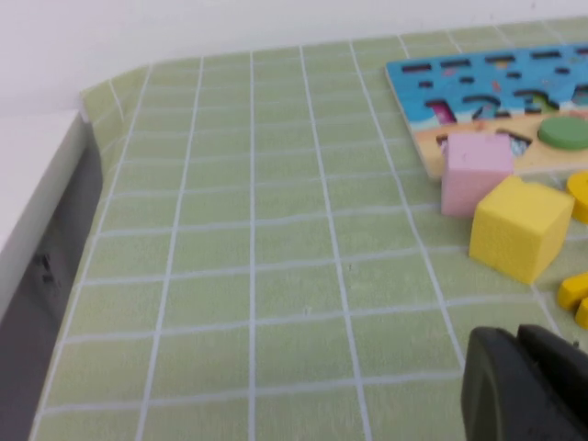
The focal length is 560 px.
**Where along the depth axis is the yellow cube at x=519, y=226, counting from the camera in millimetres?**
About 274mm.

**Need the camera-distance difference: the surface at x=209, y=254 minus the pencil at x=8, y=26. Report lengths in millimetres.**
I don't see any pencil in this image.

